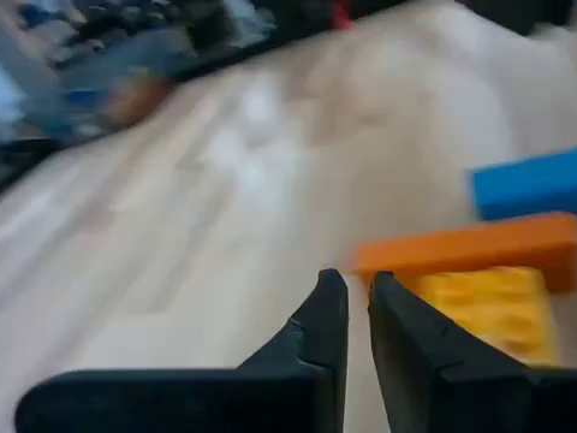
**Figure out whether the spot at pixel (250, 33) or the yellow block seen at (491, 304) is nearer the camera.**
the yellow block seen at (491, 304)

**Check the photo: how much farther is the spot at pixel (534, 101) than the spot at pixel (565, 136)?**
1.2 in

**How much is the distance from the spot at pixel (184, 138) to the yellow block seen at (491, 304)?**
14.2 in

